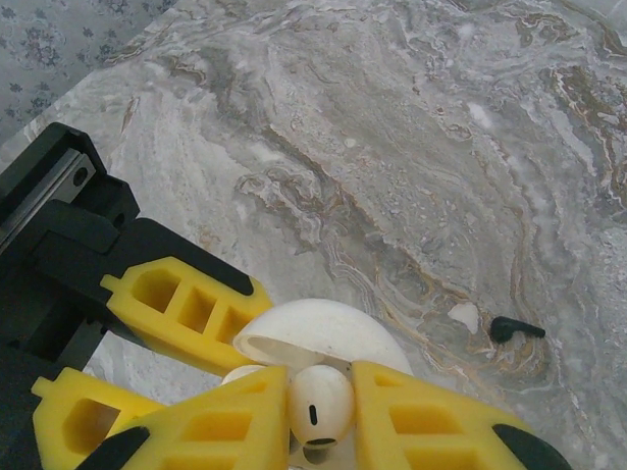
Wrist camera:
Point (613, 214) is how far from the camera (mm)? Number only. 280
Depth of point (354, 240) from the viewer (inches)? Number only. 12.5
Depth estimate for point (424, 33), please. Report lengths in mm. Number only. 404
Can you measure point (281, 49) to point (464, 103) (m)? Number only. 0.212
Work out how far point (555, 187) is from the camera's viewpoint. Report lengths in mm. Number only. 299
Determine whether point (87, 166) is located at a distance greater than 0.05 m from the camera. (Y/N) Y
